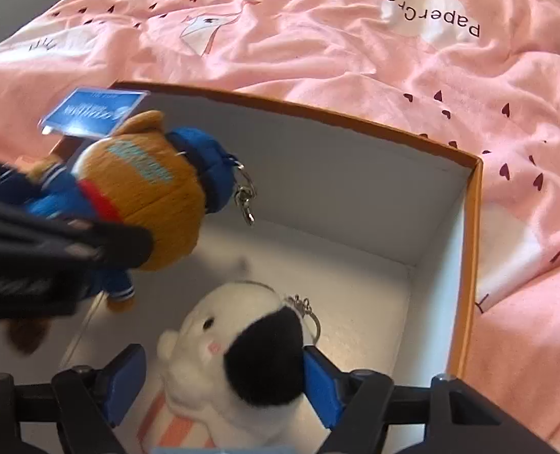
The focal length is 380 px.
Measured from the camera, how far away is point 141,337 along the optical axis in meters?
0.239

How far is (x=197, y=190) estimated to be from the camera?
17.6 centimetres

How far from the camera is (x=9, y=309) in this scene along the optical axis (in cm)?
7.2

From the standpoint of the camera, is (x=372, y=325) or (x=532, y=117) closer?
(x=372, y=325)

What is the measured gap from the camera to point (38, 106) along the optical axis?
0.306 meters

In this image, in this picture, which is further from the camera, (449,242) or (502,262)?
(502,262)

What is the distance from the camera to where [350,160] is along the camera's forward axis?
211mm

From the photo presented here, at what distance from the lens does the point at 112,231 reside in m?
0.132

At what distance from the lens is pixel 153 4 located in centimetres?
48.2

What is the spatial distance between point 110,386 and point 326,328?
18.0cm

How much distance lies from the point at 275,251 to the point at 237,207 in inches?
1.86

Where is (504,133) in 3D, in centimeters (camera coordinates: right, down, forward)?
(22.3, -9.5, 32.3)

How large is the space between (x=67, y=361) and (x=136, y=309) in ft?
0.207

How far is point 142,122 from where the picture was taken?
0.566ft

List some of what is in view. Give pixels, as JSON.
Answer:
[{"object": "panda toy", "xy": [230, 358]}]

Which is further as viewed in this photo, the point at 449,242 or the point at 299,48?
the point at 299,48

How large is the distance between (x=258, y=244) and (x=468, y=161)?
15.7 cm

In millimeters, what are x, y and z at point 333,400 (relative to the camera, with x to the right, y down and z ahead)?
(15, 45, 92)
